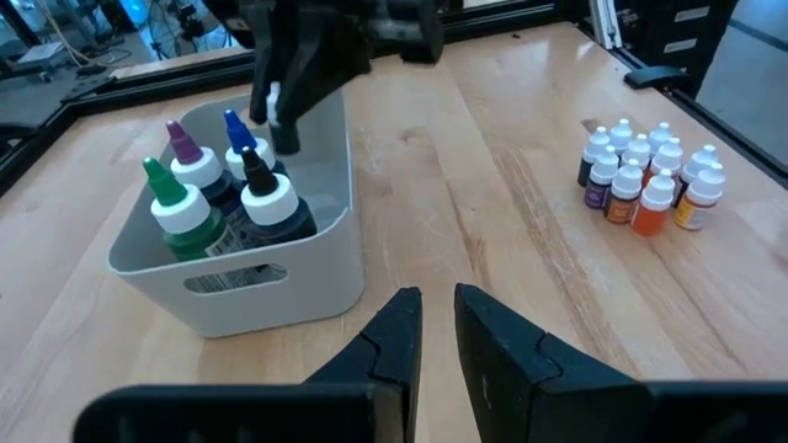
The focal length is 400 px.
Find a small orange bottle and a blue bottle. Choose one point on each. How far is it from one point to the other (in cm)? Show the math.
Small orange bottle: pixel (649, 217), depth ≈ 26.2 cm
Blue bottle: pixel (277, 209), depth ≈ 21.0 cm
Difference across the image ≈ 23.0 cm
Depth difference = 26.2 - 21.0 = 5.2 cm
Distance = √(difference across the image² + depth difference²) = √(23.0² + 5.2²) = 23.6 cm
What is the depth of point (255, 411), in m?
0.04
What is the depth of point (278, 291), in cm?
23.2
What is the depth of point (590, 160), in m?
0.30
